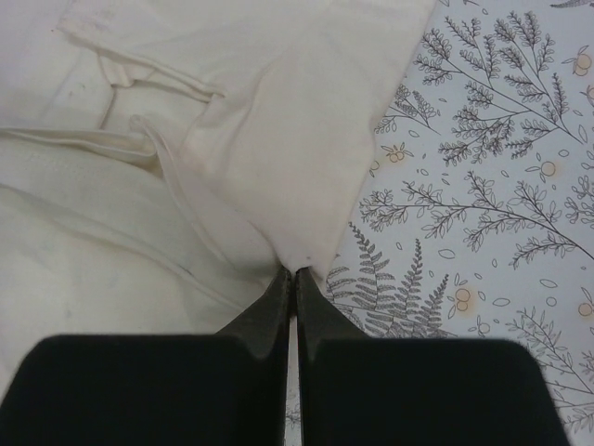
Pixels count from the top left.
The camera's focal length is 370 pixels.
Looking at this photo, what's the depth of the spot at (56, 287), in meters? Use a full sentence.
From where the picture was taken, the spot at (56, 287) is about 0.197 m away.
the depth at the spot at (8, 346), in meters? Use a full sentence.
Measured from the camera, the spot at (8, 346) is 0.198 m away.
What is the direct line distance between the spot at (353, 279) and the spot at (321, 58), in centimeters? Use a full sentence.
Taking depth into account, the spot at (353, 279) and the spot at (321, 58) are 12.7 cm apart.
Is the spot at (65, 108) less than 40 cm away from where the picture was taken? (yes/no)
yes
